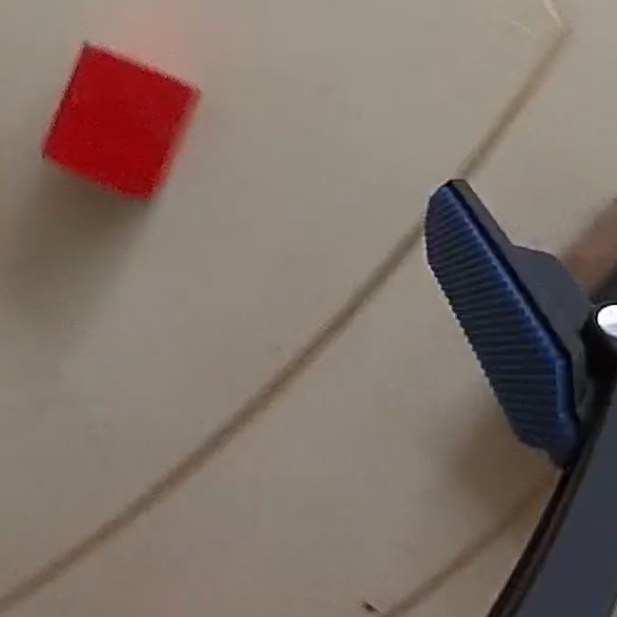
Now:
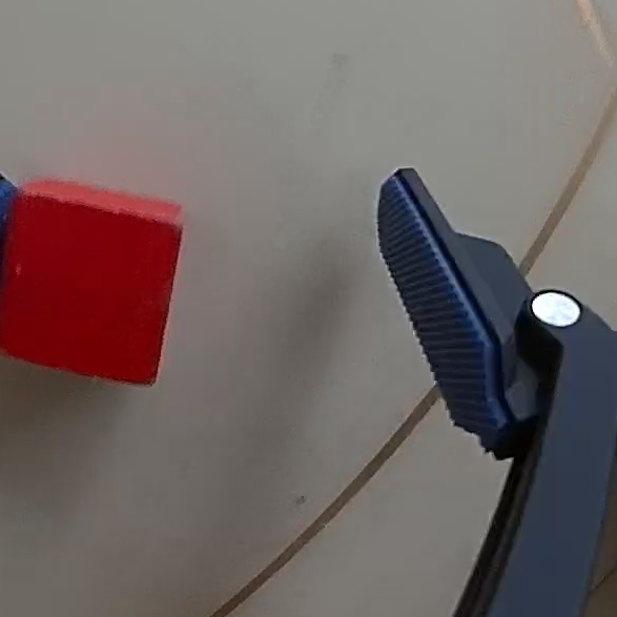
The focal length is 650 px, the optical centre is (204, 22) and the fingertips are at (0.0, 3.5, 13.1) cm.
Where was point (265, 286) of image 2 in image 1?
[259, 158]
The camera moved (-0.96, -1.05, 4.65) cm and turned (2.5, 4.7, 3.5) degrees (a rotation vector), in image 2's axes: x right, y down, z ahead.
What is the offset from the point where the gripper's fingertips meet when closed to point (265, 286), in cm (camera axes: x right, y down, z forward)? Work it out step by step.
Same point in image 1: (259, 158)
Lens distortion: too large to triangulate
Depth ≈ 12.6 cm
Right of the camera ≈ 1.3 cm
Down from the camera ≈ 5.4 cm
Offset = (right, down, depth) - fingertips = (1.3, 5.4, 12.6) - (0.0, 3.5, 13.1) = (1.3, 1.9, -0.5) cm
Would closing now pinch that exact spot? maybe
